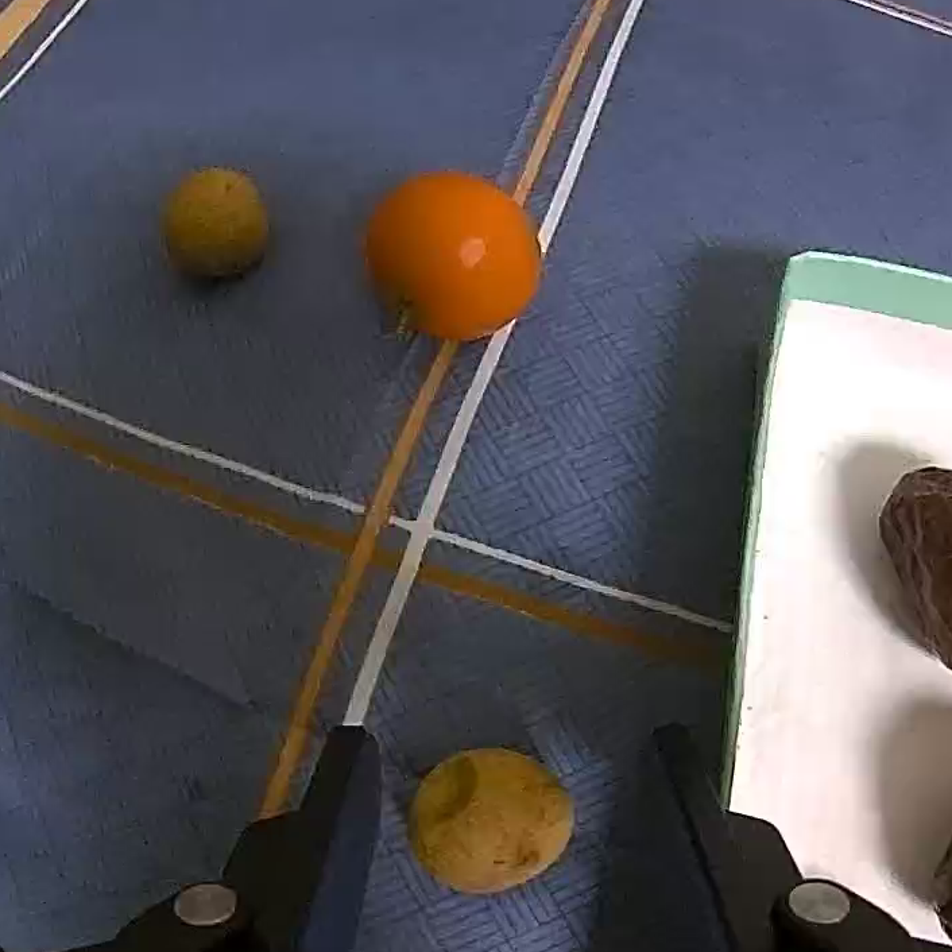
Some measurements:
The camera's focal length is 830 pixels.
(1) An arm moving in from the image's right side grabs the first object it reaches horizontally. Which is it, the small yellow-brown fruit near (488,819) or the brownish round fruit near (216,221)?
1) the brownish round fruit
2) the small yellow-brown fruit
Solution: 2
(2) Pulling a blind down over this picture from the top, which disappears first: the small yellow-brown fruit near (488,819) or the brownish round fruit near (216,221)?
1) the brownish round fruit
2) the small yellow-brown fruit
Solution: 1
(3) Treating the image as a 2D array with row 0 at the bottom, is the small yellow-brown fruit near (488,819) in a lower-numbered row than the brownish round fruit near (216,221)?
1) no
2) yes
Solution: 2
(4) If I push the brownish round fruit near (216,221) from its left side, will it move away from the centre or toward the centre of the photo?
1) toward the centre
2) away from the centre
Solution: 1
